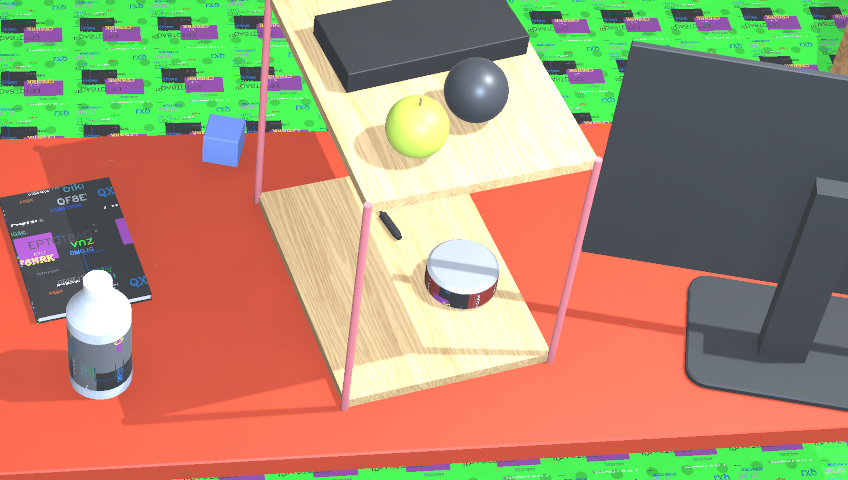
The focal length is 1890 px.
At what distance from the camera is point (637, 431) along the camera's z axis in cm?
210.3

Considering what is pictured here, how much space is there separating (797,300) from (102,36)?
1.93 m

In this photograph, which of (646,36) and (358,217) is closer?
(358,217)

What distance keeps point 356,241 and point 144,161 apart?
28.8 cm

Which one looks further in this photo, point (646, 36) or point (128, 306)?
point (646, 36)

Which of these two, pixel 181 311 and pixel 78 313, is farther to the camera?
pixel 181 311

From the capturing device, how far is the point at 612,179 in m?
2.04

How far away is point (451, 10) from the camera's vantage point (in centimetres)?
201.5

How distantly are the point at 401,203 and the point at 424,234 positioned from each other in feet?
1.29

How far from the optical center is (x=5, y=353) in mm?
2086

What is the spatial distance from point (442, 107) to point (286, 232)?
0.42 metres

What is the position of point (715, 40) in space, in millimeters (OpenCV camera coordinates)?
(594, -407, 3854)

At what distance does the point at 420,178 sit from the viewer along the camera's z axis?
187.7 centimetres

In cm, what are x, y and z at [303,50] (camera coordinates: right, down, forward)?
(-12.7, -19.9, 198.7)

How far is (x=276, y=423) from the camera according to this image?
2059 mm

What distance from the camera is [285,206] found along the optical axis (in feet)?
7.42

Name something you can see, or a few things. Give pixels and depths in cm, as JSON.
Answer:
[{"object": "cube", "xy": [223, 140], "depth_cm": 228.5}, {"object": "can", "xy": [461, 274], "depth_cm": 217.0}]

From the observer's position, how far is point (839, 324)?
7.316 feet
